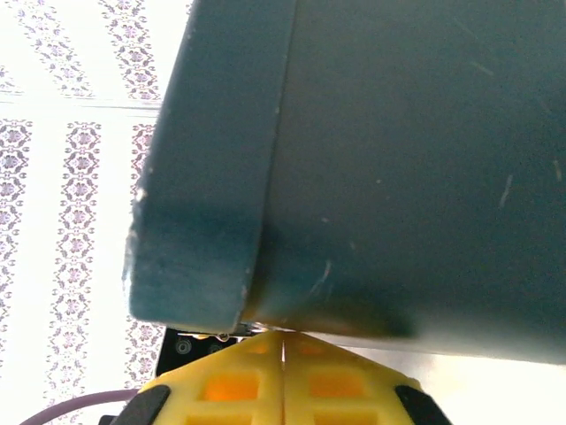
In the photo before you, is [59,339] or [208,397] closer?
[208,397]

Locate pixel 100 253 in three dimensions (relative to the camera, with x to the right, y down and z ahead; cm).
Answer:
(-37.1, 7.6, 70.1)

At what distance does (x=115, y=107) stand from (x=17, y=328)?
1.582ft

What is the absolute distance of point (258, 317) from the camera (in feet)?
0.206

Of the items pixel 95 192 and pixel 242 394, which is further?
pixel 95 192

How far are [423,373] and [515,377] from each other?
0.048m

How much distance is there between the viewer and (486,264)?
0.059 meters

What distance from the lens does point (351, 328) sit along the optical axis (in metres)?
0.066

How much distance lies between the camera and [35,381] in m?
0.618

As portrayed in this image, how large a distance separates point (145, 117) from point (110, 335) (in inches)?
18.56

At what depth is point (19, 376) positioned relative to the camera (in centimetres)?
61.5

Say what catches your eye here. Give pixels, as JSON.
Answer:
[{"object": "box", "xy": [398, 159]}]

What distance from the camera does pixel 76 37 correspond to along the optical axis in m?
0.598

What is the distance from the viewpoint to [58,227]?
69.8 cm

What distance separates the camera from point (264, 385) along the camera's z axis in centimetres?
6.5

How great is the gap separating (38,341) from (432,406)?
0.775 meters

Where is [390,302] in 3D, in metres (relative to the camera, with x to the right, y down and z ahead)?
(0.018, 0.015, 0.059)

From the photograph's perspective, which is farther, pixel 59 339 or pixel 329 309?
pixel 59 339
